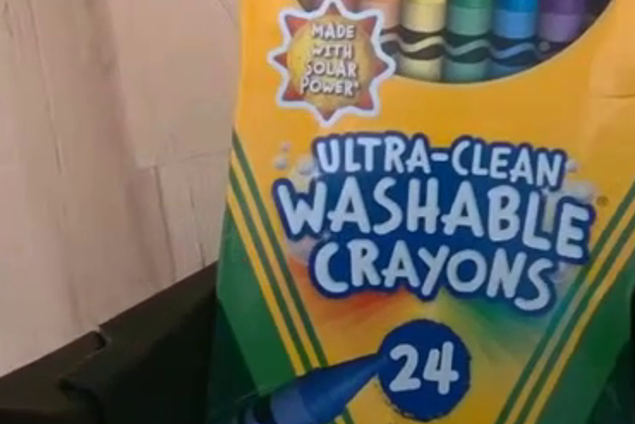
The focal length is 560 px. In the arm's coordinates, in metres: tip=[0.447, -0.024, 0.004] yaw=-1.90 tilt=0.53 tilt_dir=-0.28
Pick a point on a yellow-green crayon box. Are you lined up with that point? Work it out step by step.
Yellow-green crayon box: pixel (441, 182)
Going straight down, the gripper lands at: (419, 279)
Error right in the image ≈ 0.003 m
Error up in the image ≈ 0.016 m
Image right, in the arm's axes = (cos(yaw), sin(yaw)) = (cos(-1.90), sin(-1.90)) = (-0.323, -0.946)
Image up, in the arm's axes = (-sin(yaw), cos(yaw)) = (0.946, -0.323)
Move = error right * image right + error up * image up = 0.003 * (-0.323, -0.946) + 0.016 * (0.946, -0.323) = (0.014, -0.008) m
Goal = tip + move = (0.447, -0.024) + (0.014, -0.008) = (0.461, -0.032) m
Length of the move = sqrt(0.014^2 + (-0.008)^2) = 0.016 m
Lined up (within 0.02 m)? 0.016 < 0.02, so yes
